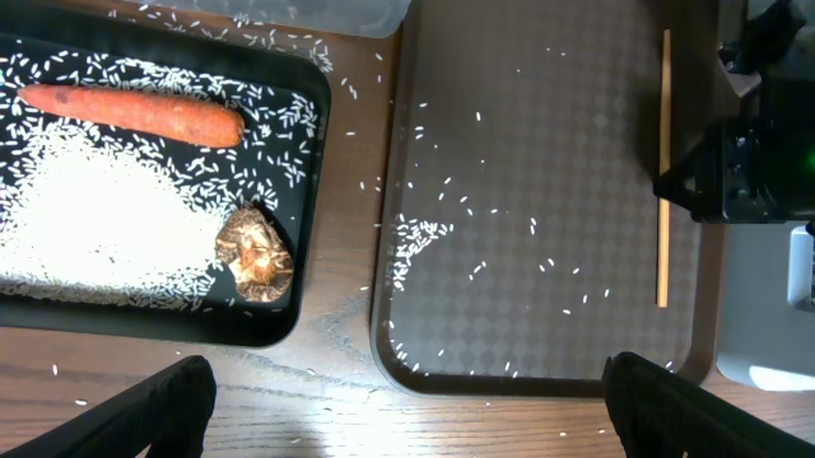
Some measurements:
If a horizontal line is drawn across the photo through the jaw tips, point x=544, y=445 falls below it.
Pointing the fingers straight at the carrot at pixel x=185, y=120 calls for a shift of 14.3 cm to the left and 2.0 cm up.
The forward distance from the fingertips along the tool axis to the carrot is 19.4 cm.
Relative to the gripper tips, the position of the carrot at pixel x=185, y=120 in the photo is higher.
